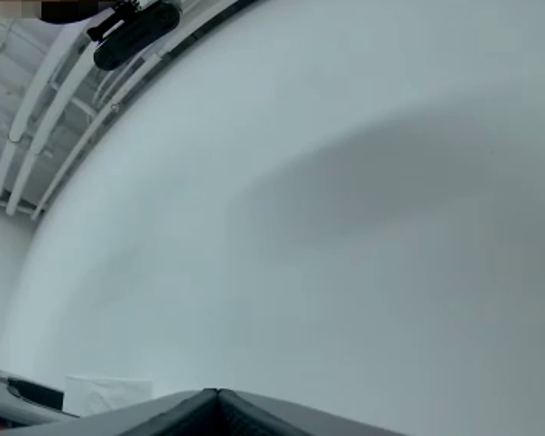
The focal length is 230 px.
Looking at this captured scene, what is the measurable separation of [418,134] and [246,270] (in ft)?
0.580

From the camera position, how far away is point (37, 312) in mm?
419

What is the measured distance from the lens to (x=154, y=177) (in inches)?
14.86

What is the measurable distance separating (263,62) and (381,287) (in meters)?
0.444

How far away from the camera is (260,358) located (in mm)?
135

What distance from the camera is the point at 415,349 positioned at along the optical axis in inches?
4.11

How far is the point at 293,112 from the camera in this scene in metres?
0.271

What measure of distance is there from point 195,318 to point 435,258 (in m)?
0.181

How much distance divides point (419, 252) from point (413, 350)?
57 millimetres

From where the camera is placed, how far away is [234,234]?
0.209 meters

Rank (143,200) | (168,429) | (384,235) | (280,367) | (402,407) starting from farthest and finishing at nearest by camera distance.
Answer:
(143,200) > (384,235) > (280,367) > (402,407) > (168,429)

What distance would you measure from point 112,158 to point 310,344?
2.668 ft

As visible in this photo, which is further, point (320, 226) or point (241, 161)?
point (241, 161)

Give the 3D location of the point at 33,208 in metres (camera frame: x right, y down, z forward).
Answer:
(-1.946, -0.211, 1.348)

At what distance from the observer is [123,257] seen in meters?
0.291

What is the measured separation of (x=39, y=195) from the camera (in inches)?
53.41

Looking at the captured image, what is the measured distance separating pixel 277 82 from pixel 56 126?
1625mm

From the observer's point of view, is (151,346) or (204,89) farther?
(204,89)

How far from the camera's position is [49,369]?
0.830 feet

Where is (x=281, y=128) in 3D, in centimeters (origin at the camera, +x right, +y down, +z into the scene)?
(1.2, -10.1, 26.5)

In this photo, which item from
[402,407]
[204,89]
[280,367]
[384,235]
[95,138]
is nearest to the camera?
[402,407]

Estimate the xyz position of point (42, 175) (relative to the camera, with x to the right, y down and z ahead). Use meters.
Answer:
(-1.689, -0.434, 1.274)

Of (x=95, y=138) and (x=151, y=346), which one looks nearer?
(x=151, y=346)
